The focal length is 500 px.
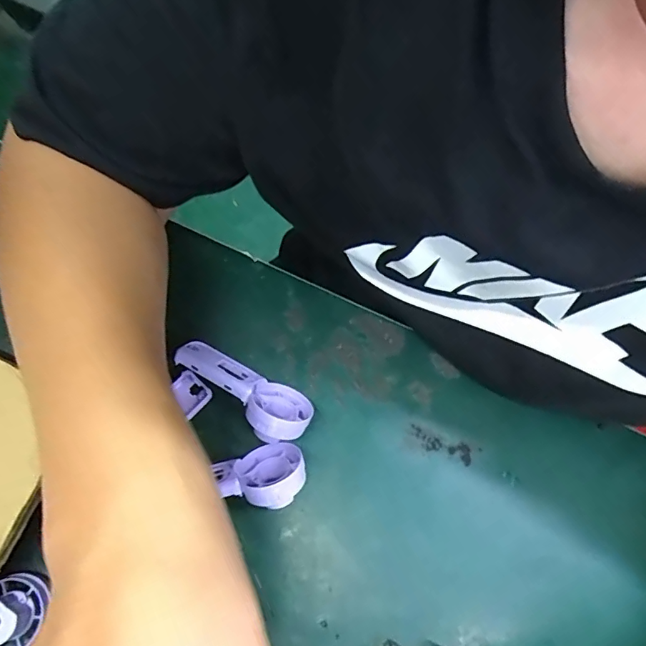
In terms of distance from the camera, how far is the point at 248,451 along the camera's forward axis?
1.021 ft

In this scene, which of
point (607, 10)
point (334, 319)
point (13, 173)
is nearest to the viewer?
point (607, 10)

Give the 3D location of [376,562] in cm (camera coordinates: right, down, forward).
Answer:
(3.3, 14.6, 30.3)

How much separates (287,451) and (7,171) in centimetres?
21.6

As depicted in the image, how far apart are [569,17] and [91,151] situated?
0.705ft

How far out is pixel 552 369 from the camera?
28.4 cm

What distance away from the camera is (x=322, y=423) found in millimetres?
327

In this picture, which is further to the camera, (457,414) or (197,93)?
(457,414)

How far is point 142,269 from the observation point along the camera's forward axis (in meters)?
0.261

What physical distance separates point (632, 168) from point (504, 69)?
0.196ft

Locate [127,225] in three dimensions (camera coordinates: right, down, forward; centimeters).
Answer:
(-10.2, -5.1, 26.0)

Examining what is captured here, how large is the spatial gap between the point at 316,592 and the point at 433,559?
74 mm

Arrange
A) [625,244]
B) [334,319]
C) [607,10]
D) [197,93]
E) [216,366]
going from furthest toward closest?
[334,319], [216,366], [197,93], [625,244], [607,10]

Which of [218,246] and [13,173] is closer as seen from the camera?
[13,173]

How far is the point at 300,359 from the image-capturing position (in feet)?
1.109

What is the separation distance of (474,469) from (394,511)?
58 millimetres

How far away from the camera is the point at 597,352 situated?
27.0 cm

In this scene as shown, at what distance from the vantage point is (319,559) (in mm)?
301

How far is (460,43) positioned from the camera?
0.176 m

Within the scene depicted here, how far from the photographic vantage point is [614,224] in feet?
0.643

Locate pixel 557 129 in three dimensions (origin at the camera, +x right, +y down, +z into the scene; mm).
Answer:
(87, -72, 185)

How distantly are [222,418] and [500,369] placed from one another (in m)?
0.180

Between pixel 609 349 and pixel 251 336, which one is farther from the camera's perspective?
pixel 251 336
